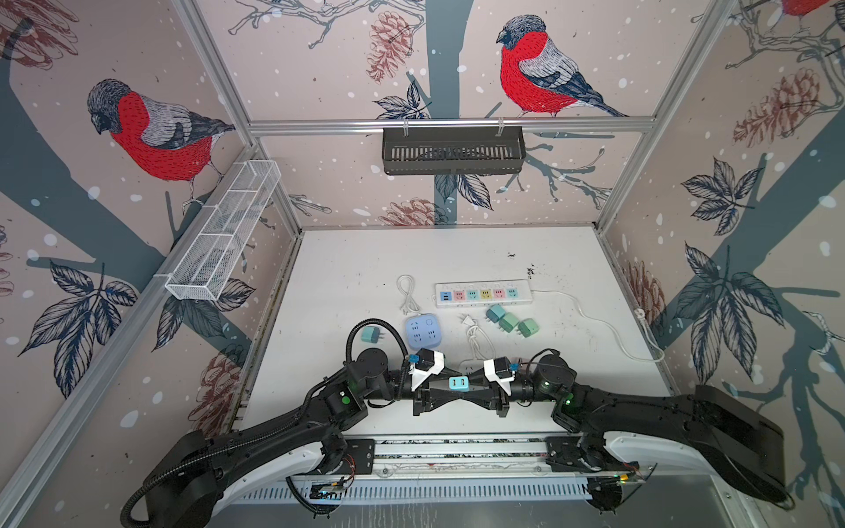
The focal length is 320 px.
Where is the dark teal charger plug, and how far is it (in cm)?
(496, 312), 96.9 cm
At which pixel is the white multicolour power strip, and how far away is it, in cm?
(484, 294), 100.6 cm
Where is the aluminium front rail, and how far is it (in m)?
(431, 457), 0.761 m
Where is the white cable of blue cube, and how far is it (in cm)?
(405, 283), 106.5 cm
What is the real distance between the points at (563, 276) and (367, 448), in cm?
78.5
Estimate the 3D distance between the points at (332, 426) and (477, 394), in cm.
28.1
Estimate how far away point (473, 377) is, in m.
0.68
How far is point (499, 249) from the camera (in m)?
1.16
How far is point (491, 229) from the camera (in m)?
1.25
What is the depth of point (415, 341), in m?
0.91
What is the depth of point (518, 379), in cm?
66.1
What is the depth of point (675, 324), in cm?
88.7
